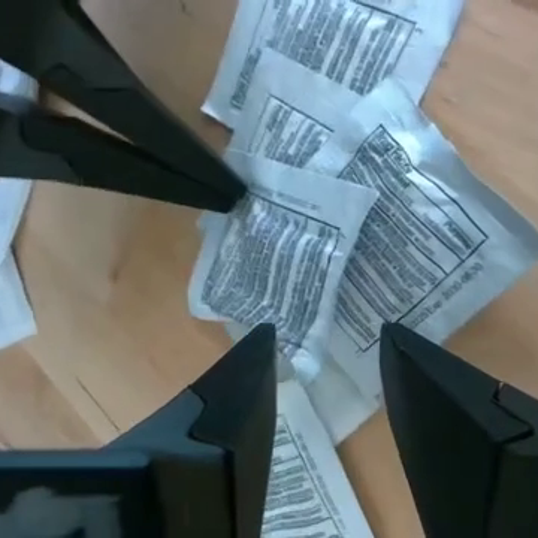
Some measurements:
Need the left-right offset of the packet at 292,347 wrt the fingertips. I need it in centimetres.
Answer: 1.1 cm left
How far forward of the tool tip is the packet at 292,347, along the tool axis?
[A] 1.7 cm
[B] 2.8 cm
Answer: A
